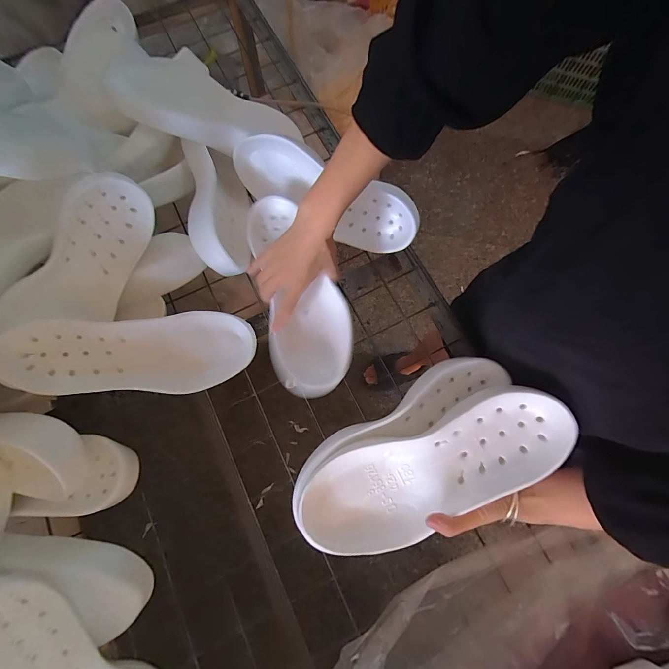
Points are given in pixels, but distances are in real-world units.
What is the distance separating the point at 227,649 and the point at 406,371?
0.928 metres

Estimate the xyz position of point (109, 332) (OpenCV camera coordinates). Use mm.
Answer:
(-303, -2, 450)

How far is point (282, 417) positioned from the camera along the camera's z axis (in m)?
1.203

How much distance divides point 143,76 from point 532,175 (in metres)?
1.557

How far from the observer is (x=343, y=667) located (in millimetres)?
384

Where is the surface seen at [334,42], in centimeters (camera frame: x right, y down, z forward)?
(0.1, -88.1, 100.7)

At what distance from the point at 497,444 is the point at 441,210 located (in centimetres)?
128.6

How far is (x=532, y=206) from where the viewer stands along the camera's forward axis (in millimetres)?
1447

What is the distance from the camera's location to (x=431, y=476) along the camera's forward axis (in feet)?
1.235

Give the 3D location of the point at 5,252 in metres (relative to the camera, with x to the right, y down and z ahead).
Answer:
(-0.447, -0.111, 0.452)

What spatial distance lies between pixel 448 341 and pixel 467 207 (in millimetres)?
1164

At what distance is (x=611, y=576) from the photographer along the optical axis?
0.423 metres

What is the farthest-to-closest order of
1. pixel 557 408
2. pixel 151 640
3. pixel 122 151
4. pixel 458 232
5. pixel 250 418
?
pixel 458 232 → pixel 250 418 → pixel 122 151 → pixel 151 640 → pixel 557 408

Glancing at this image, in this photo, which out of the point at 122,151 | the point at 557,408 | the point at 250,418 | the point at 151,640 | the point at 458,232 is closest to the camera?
the point at 557,408

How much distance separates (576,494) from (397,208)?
41.6 centimetres

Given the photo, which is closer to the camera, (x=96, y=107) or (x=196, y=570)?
(x=196, y=570)

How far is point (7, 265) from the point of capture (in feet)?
1.514

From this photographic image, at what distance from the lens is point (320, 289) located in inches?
18.82

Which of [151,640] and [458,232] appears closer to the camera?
[151,640]

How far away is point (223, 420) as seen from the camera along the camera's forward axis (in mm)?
1167

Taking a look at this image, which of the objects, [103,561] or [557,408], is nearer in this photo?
[557,408]

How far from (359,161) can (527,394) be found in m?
0.302

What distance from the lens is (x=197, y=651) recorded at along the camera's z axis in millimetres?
421
